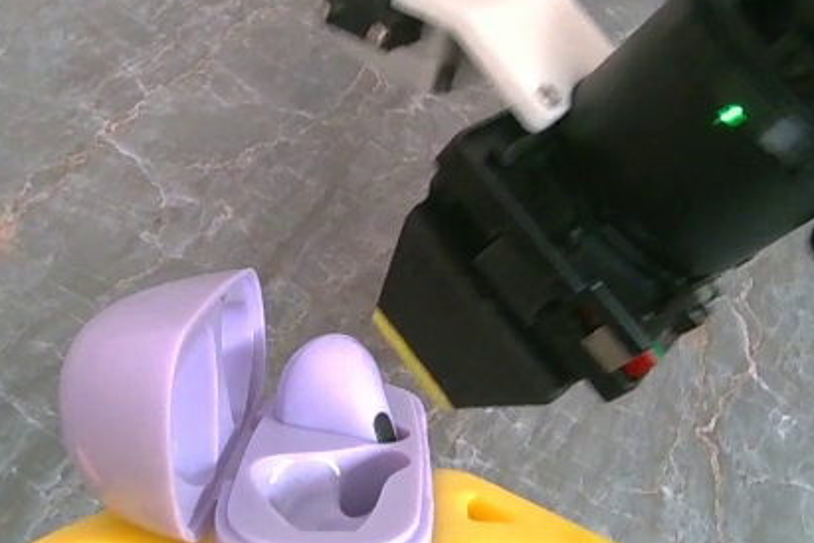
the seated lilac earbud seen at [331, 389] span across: 12 millimetres.
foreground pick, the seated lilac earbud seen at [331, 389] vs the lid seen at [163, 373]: The lid.
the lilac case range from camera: 77 millimetres.
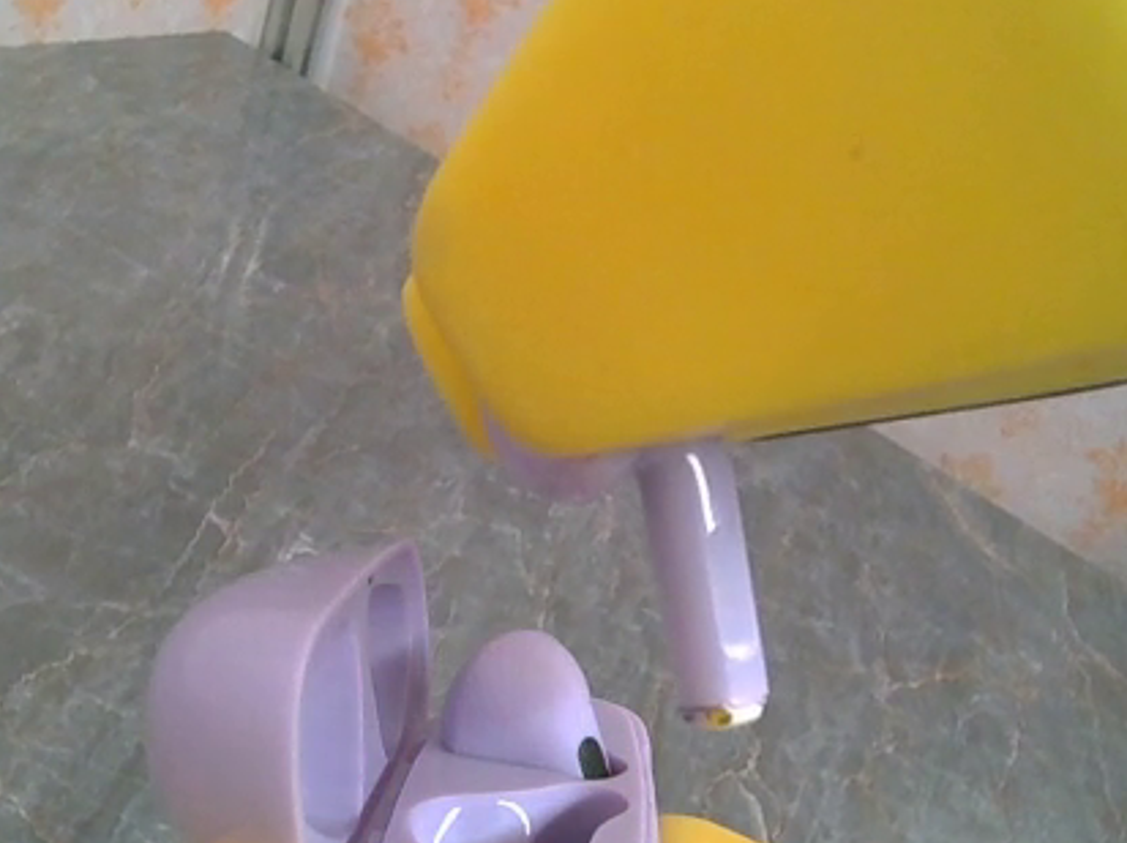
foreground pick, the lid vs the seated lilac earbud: The lid.
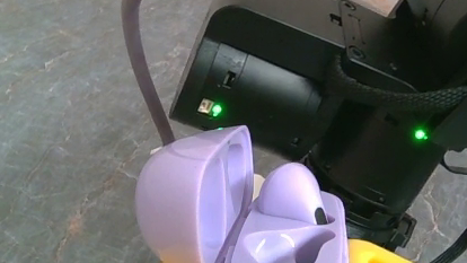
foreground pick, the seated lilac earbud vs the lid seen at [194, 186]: The lid.
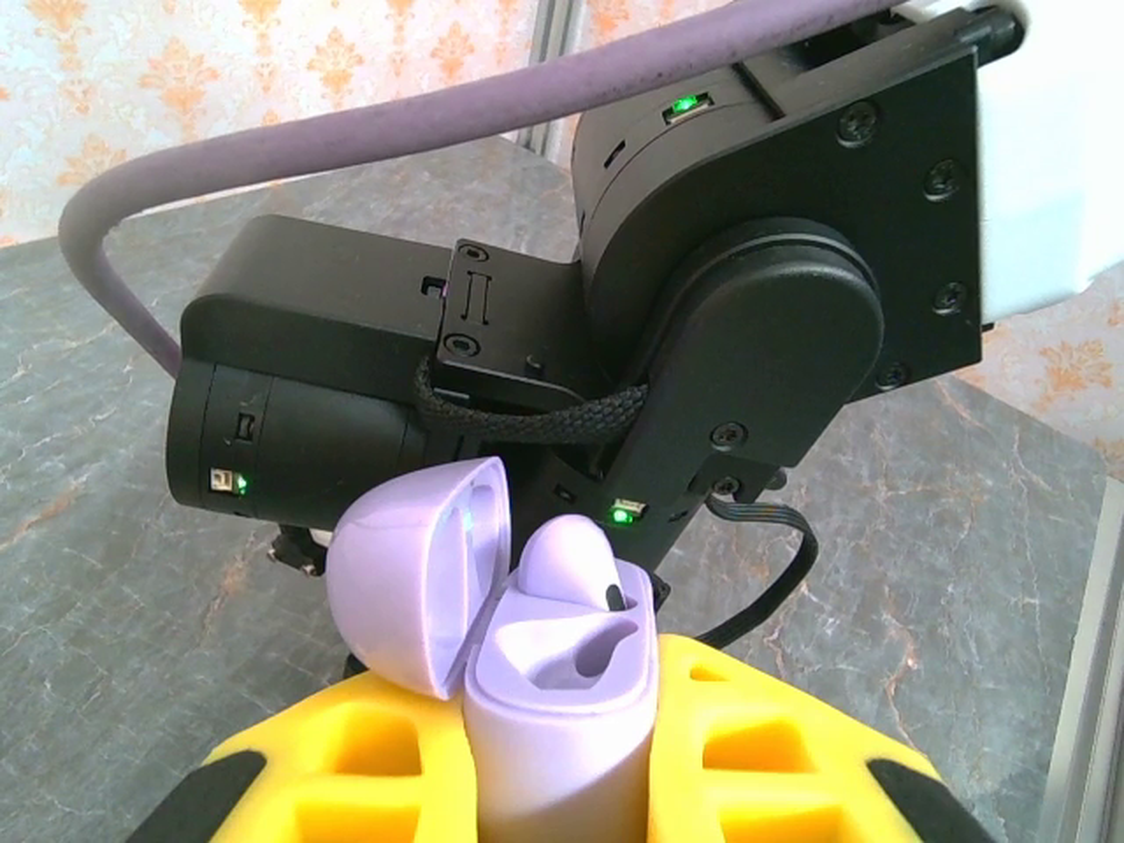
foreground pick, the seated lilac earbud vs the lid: The lid.
